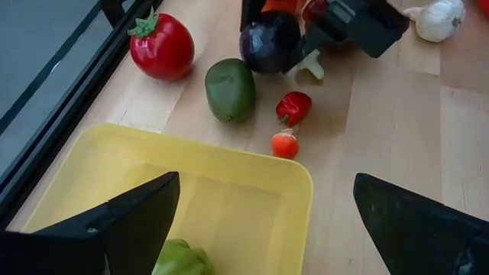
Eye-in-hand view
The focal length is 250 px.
* **the red tomato at [160, 46] vertical displacement from TCP boresight, wrist camera:** up by 6 cm
* **fingertip plane to the red tomato at [160, 46]:** 17 cm
* **the red tomato at [160, 46] L-R distance from jaws:** left by 10 cm
* **L/R of the yellow basket at [228, 156] w.r.t. gripper:** left
